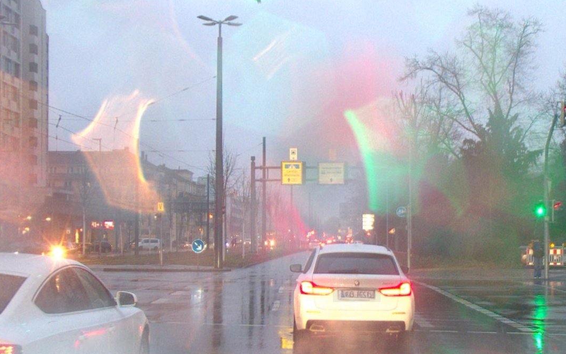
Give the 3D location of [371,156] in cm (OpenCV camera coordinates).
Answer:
(676, -148, 6512)

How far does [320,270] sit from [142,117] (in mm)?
34081

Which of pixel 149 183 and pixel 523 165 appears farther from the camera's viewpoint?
pixel 523 165

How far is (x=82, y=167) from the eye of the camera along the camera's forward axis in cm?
6186

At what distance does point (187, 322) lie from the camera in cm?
4053

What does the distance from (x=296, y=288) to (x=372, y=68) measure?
177ft

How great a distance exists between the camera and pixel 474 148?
200 feet

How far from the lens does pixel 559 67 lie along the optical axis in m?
12.7

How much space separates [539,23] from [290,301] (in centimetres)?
543

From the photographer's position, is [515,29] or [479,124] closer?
[515,29]

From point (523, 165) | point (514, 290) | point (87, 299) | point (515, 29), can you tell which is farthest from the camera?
point (523, 165)

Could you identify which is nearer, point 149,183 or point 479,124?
point 149,183

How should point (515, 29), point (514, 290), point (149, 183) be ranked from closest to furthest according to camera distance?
point (515, 29) → point (149, 183) → point (514, 290)

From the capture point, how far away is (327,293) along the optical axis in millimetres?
11997

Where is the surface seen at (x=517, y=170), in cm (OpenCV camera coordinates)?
(1599, -43, 5741)

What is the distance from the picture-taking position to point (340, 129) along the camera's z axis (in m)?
65.2

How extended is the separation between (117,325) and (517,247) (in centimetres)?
4940

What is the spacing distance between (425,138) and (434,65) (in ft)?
18.0

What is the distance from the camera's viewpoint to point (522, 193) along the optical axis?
193ft

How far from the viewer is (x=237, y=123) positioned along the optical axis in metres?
65.4

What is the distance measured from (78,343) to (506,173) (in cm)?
5394

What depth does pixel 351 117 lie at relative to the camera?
65082mm

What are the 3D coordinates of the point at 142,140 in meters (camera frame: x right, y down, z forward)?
(-7.20, -1.77, 45.15)
